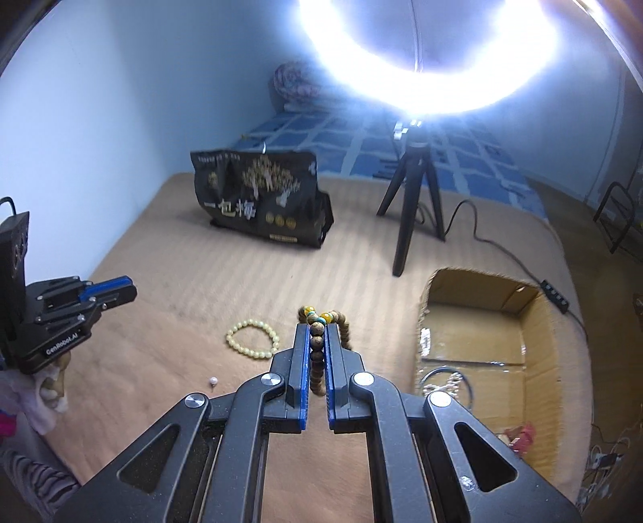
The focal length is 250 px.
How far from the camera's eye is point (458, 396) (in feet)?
0.675

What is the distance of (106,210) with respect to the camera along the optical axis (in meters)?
0.405

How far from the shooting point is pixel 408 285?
31.5 centimetres

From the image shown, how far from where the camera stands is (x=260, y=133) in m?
0.804

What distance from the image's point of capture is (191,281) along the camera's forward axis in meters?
0.352

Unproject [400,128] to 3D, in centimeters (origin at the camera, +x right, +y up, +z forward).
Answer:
(10.0, 16.5, 24.8)

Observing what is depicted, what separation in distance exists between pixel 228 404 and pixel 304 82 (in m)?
1.094

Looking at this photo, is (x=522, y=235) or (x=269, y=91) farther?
(x=269, y=91)

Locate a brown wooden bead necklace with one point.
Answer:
(317,345)

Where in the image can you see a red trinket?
(523,439)

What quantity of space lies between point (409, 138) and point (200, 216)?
1.341 feet

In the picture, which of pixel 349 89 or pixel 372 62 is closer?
pixel 372 62

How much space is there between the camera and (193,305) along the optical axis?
1.055 ft

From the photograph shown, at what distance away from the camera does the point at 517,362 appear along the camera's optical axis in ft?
0.693

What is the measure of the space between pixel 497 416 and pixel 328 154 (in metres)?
0.645

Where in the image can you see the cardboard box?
(537, 322)

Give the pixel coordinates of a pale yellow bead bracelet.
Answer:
(253, 336)

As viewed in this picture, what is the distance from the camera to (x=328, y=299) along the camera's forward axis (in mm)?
312

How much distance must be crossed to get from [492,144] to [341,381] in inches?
41.25

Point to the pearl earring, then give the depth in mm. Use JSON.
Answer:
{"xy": [213, 381], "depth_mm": 245}

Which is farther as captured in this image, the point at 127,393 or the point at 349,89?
the point at 349,89

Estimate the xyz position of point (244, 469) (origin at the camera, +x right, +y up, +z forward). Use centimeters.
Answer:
(-1.6, -4.5, 4.0)
